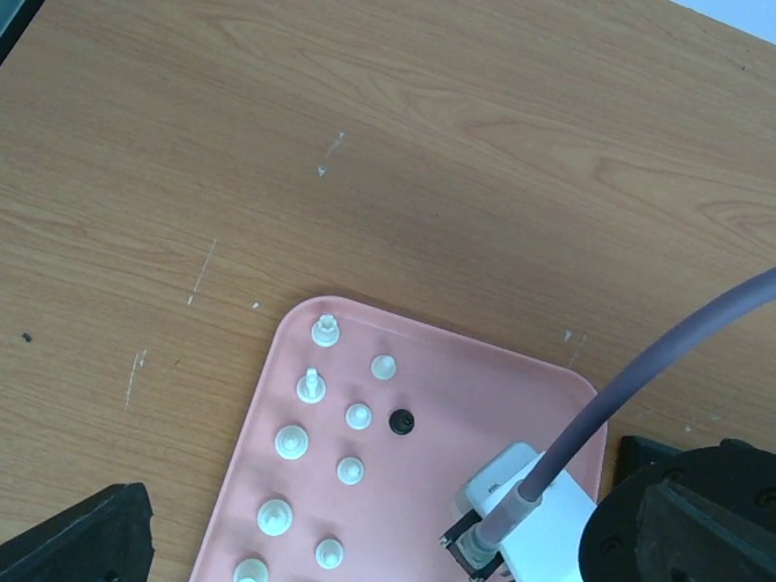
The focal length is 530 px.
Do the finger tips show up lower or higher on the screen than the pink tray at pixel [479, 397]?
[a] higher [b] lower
[b] lower
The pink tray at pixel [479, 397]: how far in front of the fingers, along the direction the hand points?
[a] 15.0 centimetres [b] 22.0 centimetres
[b] 22.0 centimetres
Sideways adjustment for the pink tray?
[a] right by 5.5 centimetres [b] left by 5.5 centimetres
[a] right by 5.5 centimetres
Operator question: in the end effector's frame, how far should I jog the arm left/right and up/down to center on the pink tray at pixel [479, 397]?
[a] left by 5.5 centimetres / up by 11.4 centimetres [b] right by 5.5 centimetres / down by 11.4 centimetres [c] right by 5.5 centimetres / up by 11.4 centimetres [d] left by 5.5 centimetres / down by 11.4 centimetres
[b] right by 5.5 centimetres / down by 11.4 centimetres
